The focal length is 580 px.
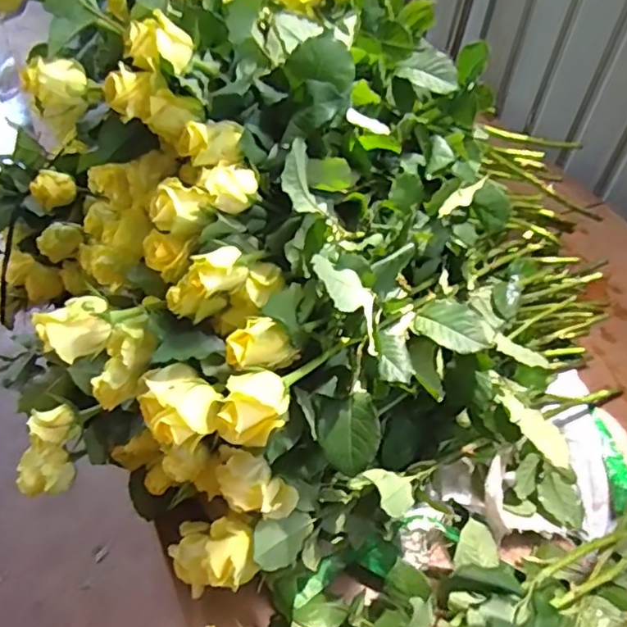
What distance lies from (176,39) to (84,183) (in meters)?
0.32

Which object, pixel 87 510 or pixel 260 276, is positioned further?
pixel 87 510

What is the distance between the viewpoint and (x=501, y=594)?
0.44m

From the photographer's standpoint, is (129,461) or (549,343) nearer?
(129,461)

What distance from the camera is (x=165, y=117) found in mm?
466

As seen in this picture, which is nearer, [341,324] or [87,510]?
[341,324]

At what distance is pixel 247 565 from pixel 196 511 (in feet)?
0.29

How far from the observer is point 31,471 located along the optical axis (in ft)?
1.83

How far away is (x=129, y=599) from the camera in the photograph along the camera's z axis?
4.149ft

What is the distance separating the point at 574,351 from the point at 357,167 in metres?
0.41

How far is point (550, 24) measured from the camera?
1.25 m

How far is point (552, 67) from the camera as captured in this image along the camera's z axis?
1.28 m

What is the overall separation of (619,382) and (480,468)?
0.27m

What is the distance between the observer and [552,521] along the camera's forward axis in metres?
0.65

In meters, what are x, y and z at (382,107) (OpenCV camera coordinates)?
(0.069, -0.212, 0.618)

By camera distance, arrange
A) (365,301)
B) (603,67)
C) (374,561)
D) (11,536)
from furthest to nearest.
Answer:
(11,536) > (603,67) > (374,561) > (365,301)

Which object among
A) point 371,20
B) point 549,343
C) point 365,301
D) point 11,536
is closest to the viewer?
point 365,301

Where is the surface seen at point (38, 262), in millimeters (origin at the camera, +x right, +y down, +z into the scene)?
(-340, -63, 693)

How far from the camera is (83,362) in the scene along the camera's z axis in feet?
1.83

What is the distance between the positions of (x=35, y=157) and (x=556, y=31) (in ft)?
3.43

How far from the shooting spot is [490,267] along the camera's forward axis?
70.9cm

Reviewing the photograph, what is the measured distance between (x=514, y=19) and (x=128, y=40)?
1117 mm

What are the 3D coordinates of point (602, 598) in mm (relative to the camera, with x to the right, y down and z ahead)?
(269, 268, 573)
